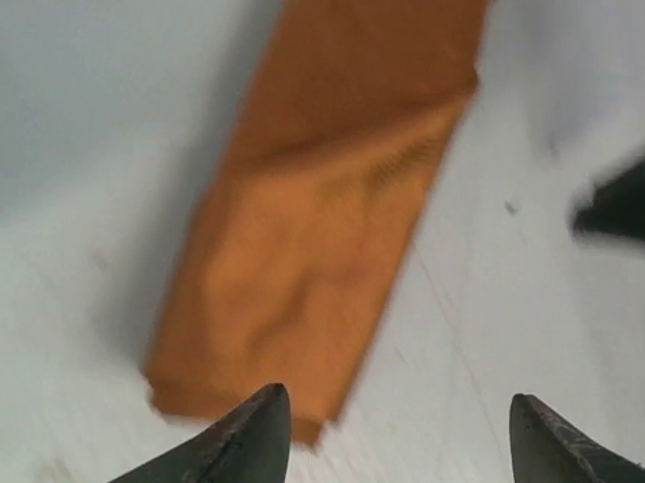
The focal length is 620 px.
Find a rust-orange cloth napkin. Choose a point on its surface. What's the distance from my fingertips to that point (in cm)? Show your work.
Where the fingertips would meet: pixel (397, 406), depth ≈ 14.9 cm
Rust-orange cloth napkin: pixel (363, 87), depth ≈ 24.0 cm
Forward = object depth - fingertip depth = 24.0 - 14.9 = 9.1 cm
Right of the fingertips ≈ -1.4 cm
Down from the fingertips ≈ -11.2 cm
Total distance = √(forward² + right² + down²) = √(9.1² + (-1.4)² + (-11.2)²) = 14.5 cm
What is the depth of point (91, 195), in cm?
19.9
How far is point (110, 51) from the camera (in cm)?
19.8
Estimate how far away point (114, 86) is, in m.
0.20
